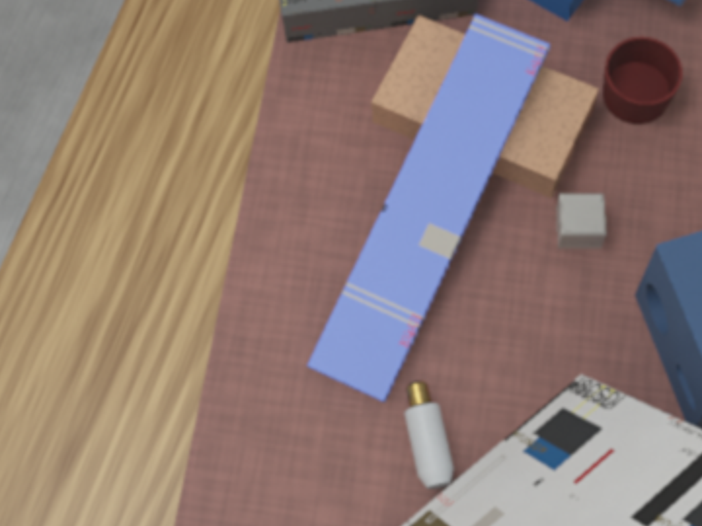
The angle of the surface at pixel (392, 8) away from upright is 1 degree.
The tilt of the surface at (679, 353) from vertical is 0 degrees.
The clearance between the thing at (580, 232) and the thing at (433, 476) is 10.6cm.
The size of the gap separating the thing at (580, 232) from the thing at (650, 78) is 5.5cm.
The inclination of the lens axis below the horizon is 69 degrees.
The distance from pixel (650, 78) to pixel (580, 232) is 11.4cm.
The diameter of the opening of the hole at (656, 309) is 2.8cm.
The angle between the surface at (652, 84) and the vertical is 89 degrees.
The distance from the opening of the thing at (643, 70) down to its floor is 2.4cm.
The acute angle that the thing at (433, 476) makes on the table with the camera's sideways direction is 79 degrees.
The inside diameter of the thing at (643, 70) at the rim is 4.0cm.
